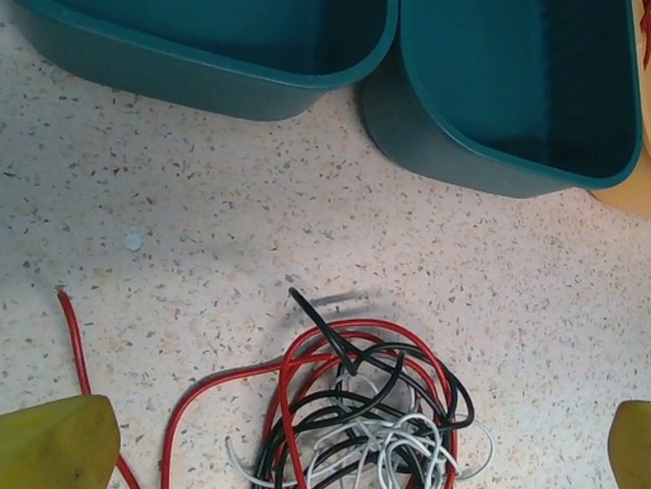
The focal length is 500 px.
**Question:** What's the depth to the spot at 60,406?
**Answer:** 0.086m

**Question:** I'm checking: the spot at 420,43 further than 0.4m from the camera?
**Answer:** no

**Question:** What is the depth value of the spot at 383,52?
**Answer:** 0.208m

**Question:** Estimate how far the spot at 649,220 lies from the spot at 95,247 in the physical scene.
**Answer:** 0.378m

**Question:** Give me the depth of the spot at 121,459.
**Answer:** 0.201m

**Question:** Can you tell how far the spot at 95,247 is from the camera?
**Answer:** 0.213m

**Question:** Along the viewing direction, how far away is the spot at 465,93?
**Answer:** 0.308m

